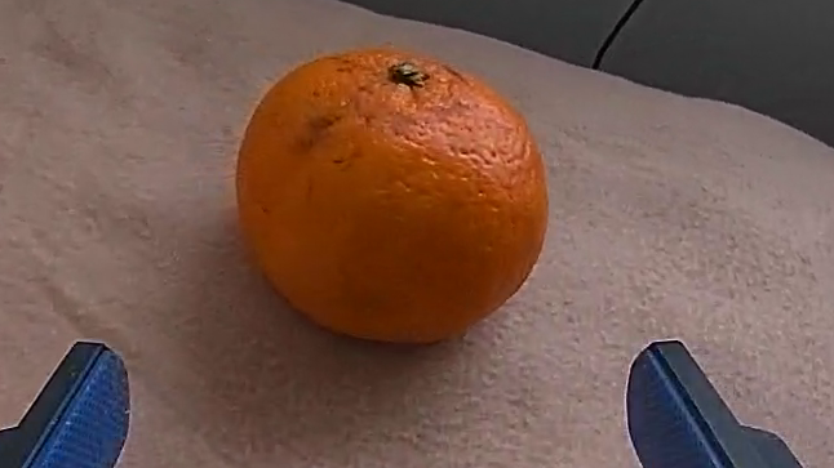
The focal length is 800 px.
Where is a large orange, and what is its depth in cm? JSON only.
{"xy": [390, 183], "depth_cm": 16.0}
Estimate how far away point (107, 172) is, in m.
0.199
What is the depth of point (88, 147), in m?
0.203
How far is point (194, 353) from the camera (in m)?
0.170
